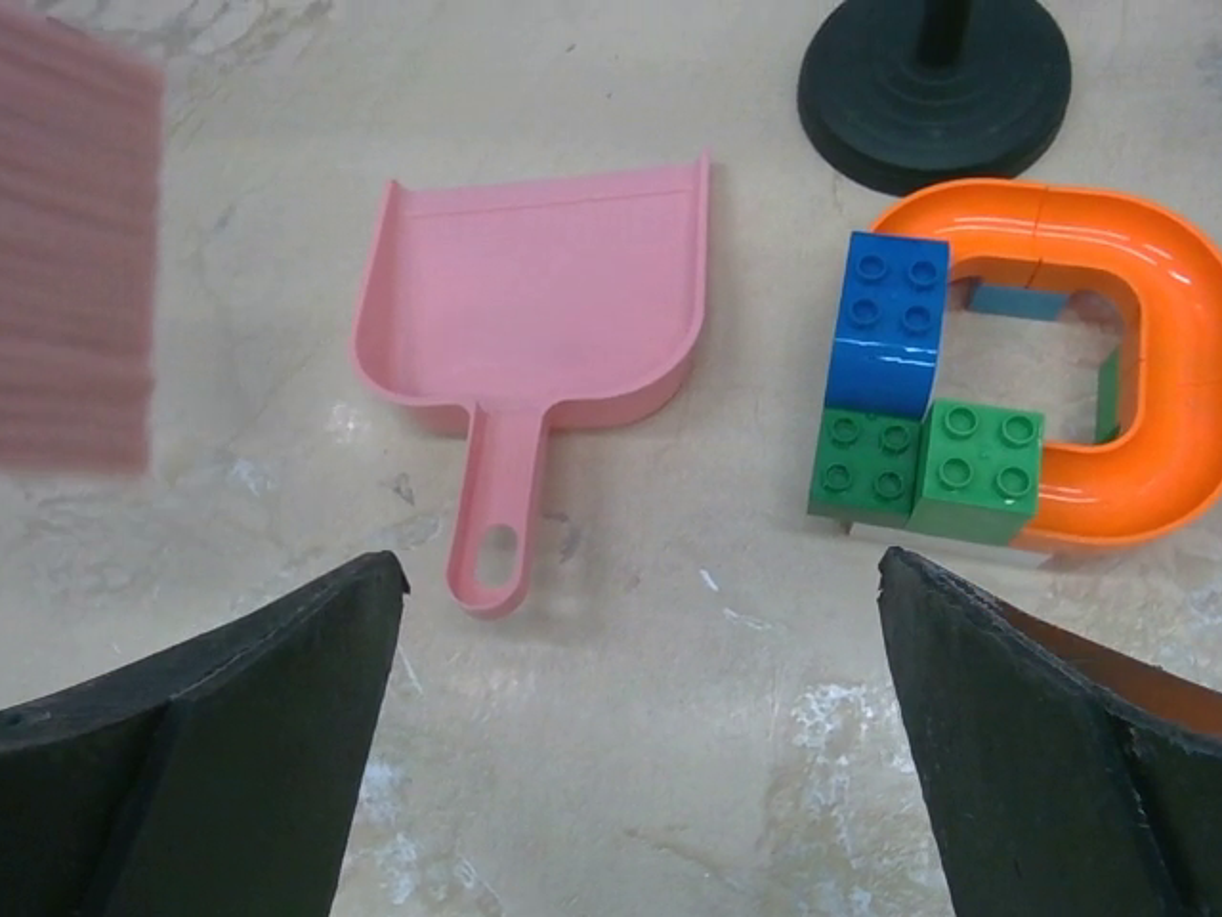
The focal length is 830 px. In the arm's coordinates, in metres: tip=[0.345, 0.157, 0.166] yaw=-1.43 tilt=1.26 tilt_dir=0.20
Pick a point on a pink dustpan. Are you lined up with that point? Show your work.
Pink dustpan: pixel (533, 291)
Going straight down, the gripper lands at: (709, 732)
Offset right in the image ≈ -0.066 m
Offset up in the image ≈ 0.177 m
Image right, in the arm's axes = (cos(yaw), sin(yaw)) = (cos(-1.43), sin(-1.43)) = (0.140, -0.990)
Image up, in the arm's axes = (-sin(yaw), cos(yaw)) = (0.990, 0.140)
Move = offset right × image right + offset up × image up = -0.066 × (0.140, -0.990) + 0.177 × (0.990, 0.140) = (0.166, 0.090) m
New position = tip + move = (0.345, 0.157) + (0.166, 0.090) = (0.511, 0.247) m
Distance to move = √(0.166² + 0.090²) = 0.189 m
Lined up (within 0.02 m)? 0.189 ≥ 0.02, so no
